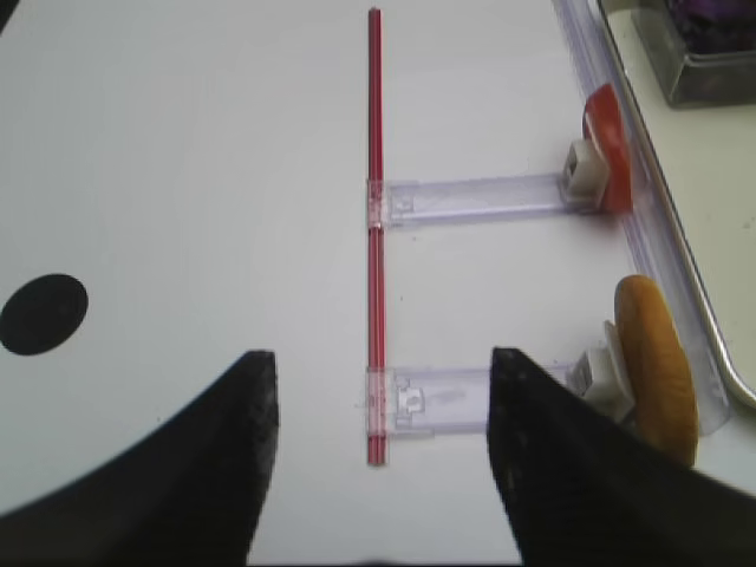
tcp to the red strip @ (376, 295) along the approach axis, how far 0.232m.
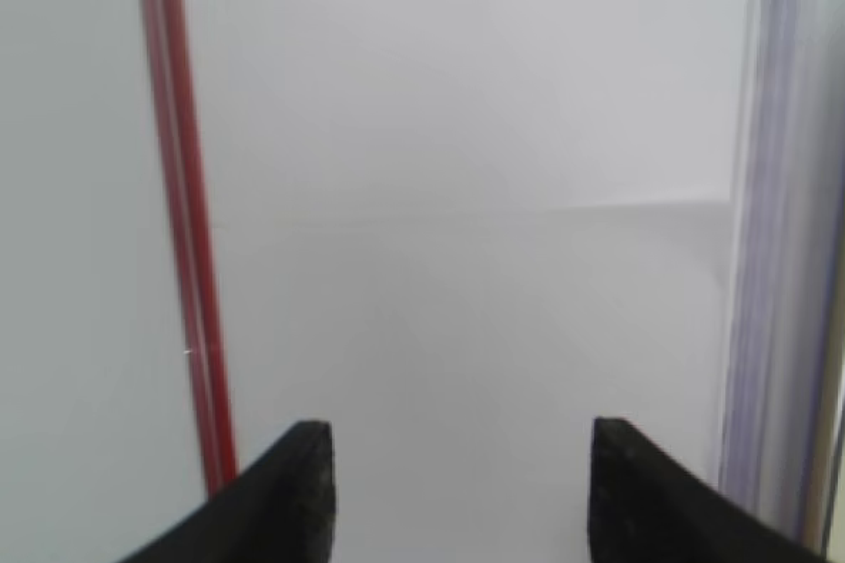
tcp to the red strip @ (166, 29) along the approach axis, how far 0.104m.
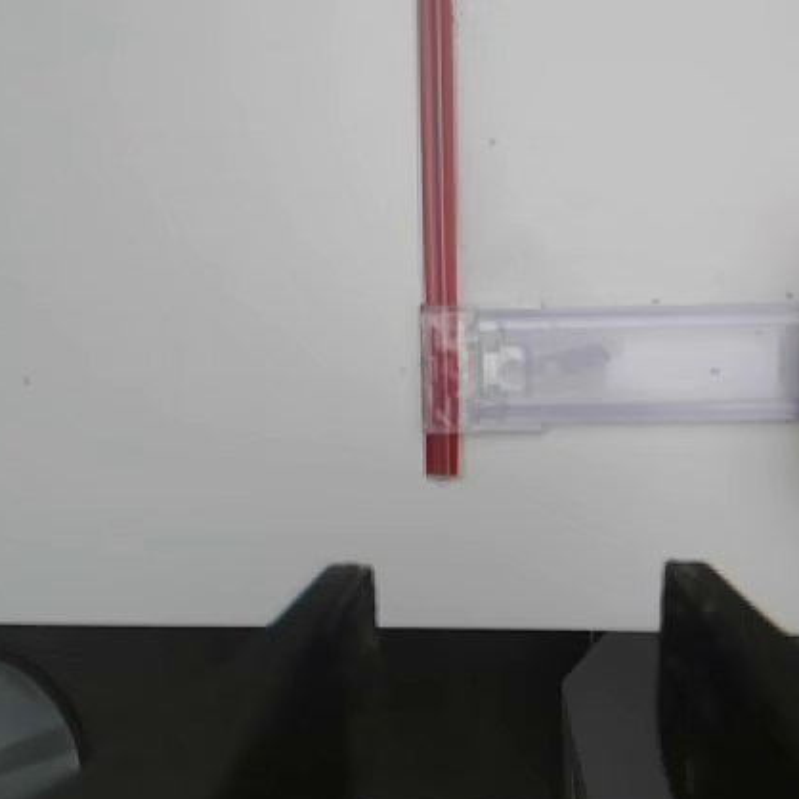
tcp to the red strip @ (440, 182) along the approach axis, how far 0.183m.
